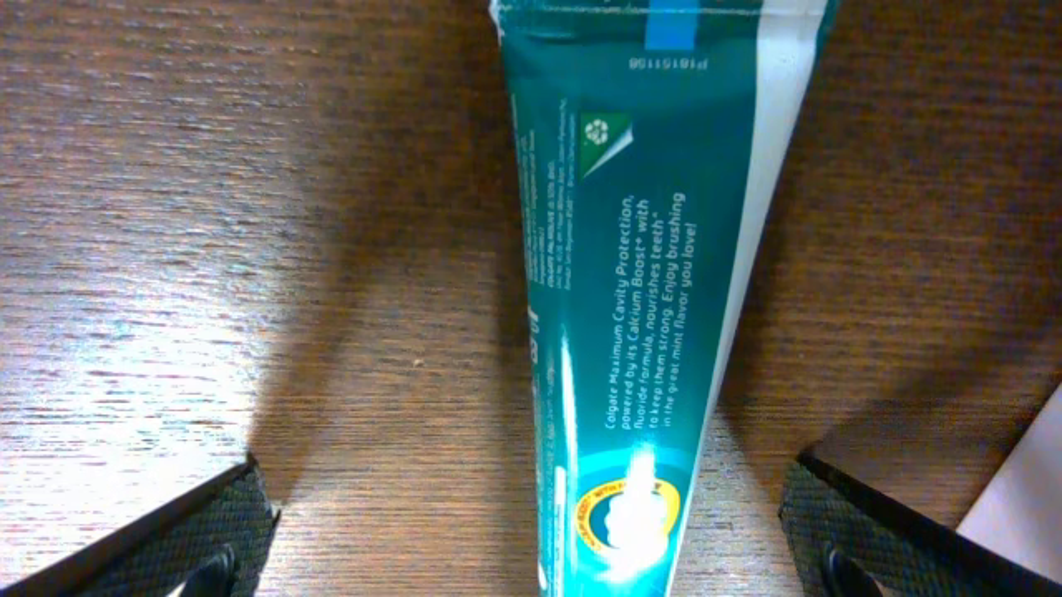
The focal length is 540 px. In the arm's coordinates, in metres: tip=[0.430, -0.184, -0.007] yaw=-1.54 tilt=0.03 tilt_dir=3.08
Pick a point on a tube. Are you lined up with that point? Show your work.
Tube: at (657, 83)
Spot straight below the gripper: (528, 490)
Error right in the image: about 0.013 m
Error up in the image: about 0.069 m
Image right, in the arm's axes = (cos(yaw), sin(yaw)) = (cos(-1.54), sin(-1.54)) = (0.031, -1.000)
Image up, in the arm's axes = (-sin(yaw), cos(yaw)) = (1.000, 0.031)
Move = error right * image right + error up * image up = 0.013 * (0.031, -1.000) + 0.069 * (1.000, 0.031) = (0.069, -0.011) m
New position = tip + move = (0.430, -0.184) + (0.069, -0.011) = (0.499, -0.195) m
Distance to move = sqrt(0.069^2 + (-0.011)^2) = 0.070 m
Lined up (within 0.02 m)? 0.070 >= 0.02, so no
